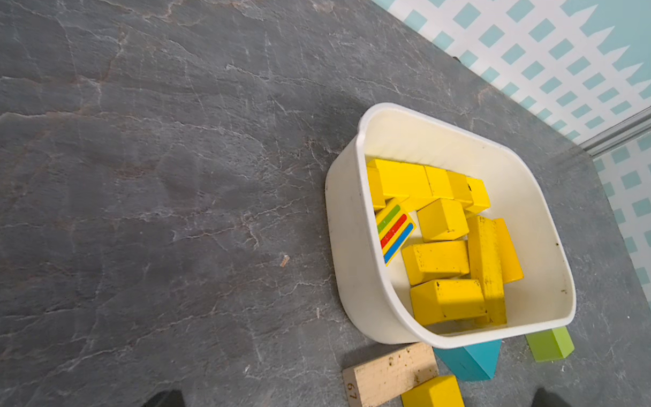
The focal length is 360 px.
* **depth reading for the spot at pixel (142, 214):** 20.5cm
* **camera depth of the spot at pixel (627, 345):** 48.2cm
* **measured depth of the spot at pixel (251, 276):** 22.4cm
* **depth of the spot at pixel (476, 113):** 49.1cm
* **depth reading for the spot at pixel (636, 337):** 50.9cm
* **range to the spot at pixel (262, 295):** 22.3cm
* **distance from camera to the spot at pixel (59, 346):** 16.5cm
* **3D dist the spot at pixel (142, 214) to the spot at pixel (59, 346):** 6.8cm
